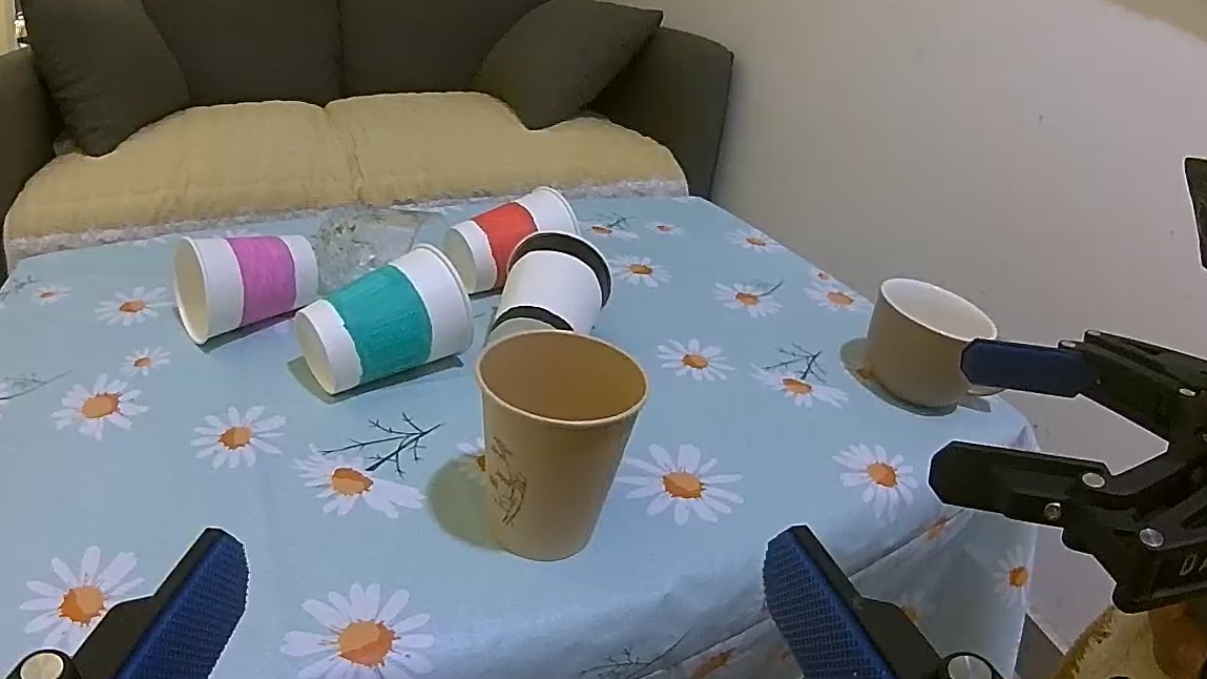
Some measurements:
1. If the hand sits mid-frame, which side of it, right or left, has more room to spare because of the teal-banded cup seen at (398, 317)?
right
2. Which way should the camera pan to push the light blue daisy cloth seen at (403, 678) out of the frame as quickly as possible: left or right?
right
